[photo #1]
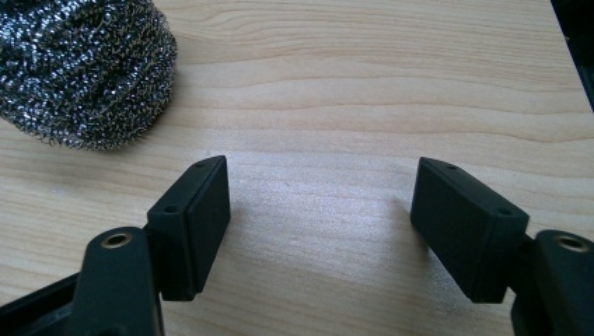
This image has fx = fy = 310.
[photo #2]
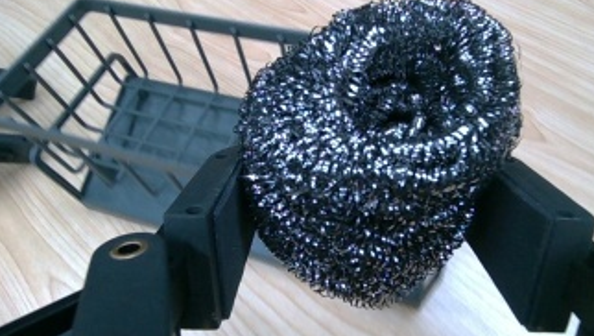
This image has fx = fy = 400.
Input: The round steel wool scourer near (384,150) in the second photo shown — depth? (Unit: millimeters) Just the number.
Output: 69
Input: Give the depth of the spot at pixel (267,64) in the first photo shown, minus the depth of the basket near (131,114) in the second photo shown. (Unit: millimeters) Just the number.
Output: -135
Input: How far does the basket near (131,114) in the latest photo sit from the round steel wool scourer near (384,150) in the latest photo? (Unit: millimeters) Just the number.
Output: 245
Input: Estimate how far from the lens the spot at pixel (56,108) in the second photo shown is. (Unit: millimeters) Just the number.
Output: 344
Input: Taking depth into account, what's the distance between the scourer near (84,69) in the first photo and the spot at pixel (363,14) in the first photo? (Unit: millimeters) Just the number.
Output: 132
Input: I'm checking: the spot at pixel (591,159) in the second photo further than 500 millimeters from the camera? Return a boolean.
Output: false
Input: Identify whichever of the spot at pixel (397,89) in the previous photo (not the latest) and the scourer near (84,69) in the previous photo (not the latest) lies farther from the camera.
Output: spot at pixel (397,89) in the previous photo (not the latest)
